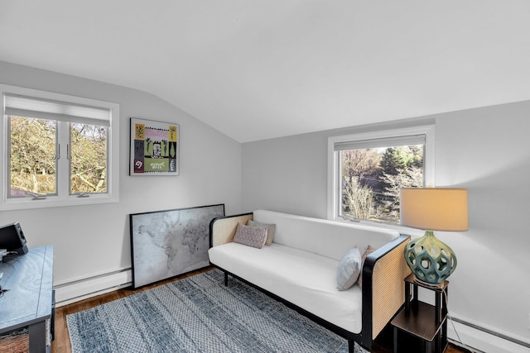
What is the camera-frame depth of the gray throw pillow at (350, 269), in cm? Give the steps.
Edge pixels: (353, 247), (344, 290)
Actual size across the line of sight ≈ 32.9 cm
Size in pixels = √((353 - 344)² + (290 - 247)²) = 44 px
Focal length ≈ 240 px
Depth = focal length · actual size / size in pixels = 240 · 32.9 / 44 = 179.5 cm
